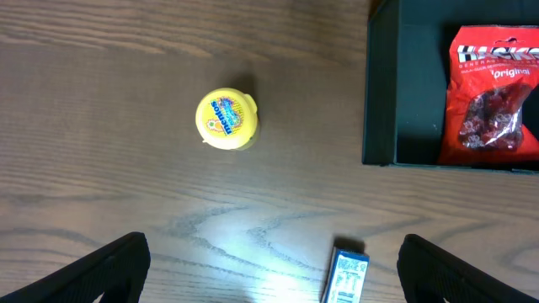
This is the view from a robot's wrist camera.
### A hand reaching in from which edge of the photo is less likely to knock the snack bag at (493, 50), right or left?
Left.

### If this photo were mirrored left to right, would the snack bag at (493, 50) end up on the left half?
Yes.

